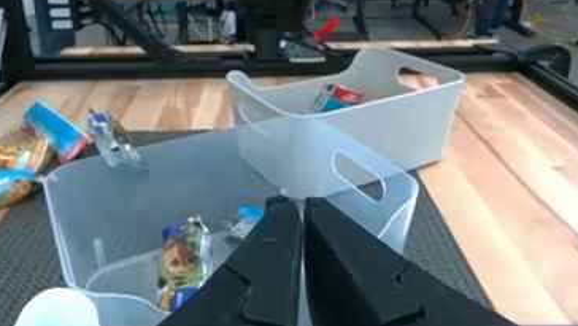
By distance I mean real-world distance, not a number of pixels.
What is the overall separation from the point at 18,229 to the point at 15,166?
96 mm

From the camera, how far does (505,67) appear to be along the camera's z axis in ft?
2.554

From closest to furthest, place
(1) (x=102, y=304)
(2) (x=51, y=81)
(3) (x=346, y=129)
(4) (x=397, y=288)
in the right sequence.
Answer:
(4) (x=397, y=288) < (1) (x=102, y=304) < (3) (x=346, y=129) < (2) (x=51, y=81)

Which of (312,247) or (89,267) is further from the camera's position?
(89,267)

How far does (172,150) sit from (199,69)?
1.372 ft

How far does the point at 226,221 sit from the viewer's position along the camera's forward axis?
39.7 centimetres

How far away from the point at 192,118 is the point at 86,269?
0.293 meters

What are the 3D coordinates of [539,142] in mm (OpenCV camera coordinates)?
(260, -22, 551)

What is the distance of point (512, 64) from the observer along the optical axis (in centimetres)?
77.7

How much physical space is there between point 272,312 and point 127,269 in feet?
1.054

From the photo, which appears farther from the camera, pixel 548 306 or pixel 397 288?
pixel 548 306

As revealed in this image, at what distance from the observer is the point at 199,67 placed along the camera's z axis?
749 millimetres

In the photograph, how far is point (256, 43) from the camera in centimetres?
74.8

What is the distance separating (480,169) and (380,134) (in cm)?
12.1

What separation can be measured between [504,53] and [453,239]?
19.50 inches

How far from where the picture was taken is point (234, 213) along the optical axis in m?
0.400

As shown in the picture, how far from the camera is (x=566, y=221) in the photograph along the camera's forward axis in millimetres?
420

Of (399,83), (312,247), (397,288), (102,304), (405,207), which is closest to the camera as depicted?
(397,288)

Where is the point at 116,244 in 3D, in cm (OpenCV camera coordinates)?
(-12.1, 5.7, 36.1)

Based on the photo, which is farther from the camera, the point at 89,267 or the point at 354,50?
the point at 354,50

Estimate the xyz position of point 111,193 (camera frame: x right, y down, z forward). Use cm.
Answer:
(-11.9, 2.0, 34.4)

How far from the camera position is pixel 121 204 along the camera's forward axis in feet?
1.150

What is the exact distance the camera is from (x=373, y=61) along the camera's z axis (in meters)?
0.570
